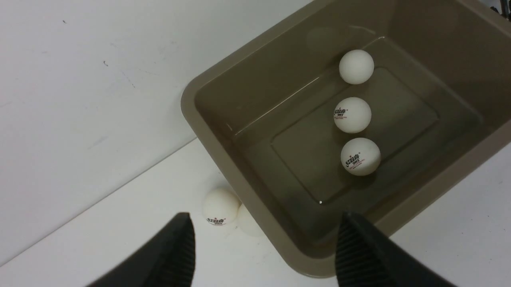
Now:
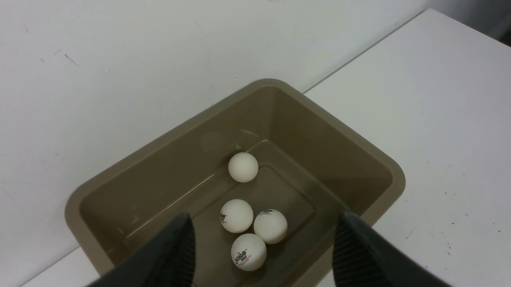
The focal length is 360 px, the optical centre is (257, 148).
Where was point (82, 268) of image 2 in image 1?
[196, 161]
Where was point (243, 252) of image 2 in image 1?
[356, 155]
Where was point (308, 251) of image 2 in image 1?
[427, 161]
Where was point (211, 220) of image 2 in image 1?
[320, 122]
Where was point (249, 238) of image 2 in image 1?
[362, 142]
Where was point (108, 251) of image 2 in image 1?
[222, 144]
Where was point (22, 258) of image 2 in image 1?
[144, 146]
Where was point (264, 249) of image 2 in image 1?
[378, 155]
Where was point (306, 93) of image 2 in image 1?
out of view
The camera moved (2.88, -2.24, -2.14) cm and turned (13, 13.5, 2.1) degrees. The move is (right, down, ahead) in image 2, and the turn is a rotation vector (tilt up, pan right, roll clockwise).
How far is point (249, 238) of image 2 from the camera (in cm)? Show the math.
Match in image 1: (362, 142)
Lens distortion: small
Corrected for the turn = (362, 142) rotated by (-13, -13.5, -2.1) degrees = (276, 221)
Disparity in x = 276 − 249 = 27 px
Pixels from centre = 276 − 257 = 19 px
Depth = (focal length × move right − pixels from centre × move ahead) / disparity = (360 × 2.88 − 19 × (-2.14)) / 27 = (1036.8 − (-40.66)) / 27 = 1077.46 / 27 = 39.9 cm
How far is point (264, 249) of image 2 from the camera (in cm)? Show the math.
Match in image 1: (378, 155)
Lens distortion: small
Corrected for the turn = (378, 155) rotated by (-13, -13.5, -2.1) degrees = (292, 234)
Disparity in x = 292 − 264 = 28 px
Pixels from centre = 292 − 257 = 35 px
Depth = (focal length × move right − pixels from centre × move ahead) / disparity = (360 × 2.88 − 35 × (-2.14)) / 28 = (1036.8 − (-74.9)) / 28 = 1111.7 / 28 = 39.7 cm
